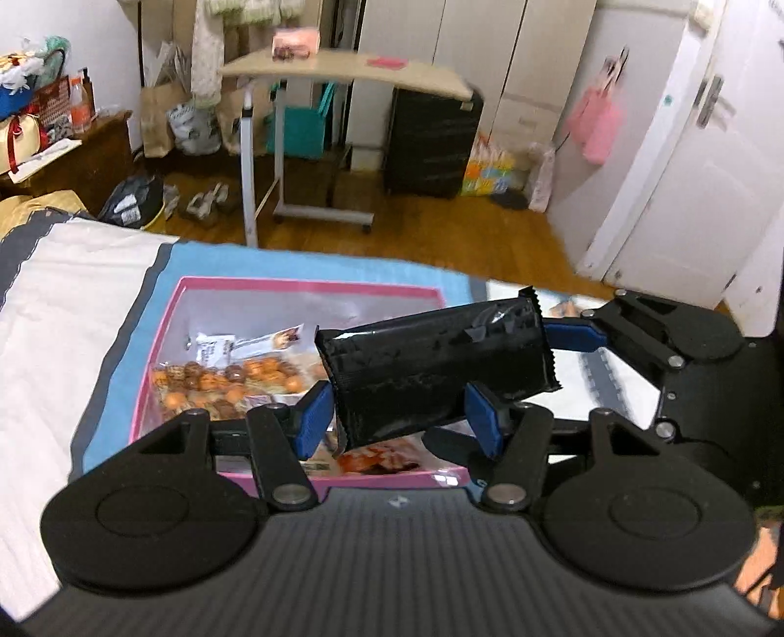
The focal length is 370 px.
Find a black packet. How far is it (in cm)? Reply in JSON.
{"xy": [398, 375], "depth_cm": 16.7}
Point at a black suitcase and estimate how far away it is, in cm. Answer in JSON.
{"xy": [431, 129], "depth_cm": 138.3}
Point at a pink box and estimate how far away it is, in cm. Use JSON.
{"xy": [249, 308], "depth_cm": 38.7}
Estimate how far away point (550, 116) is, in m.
1.56
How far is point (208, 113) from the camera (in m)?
1.24
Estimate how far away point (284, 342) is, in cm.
37.3
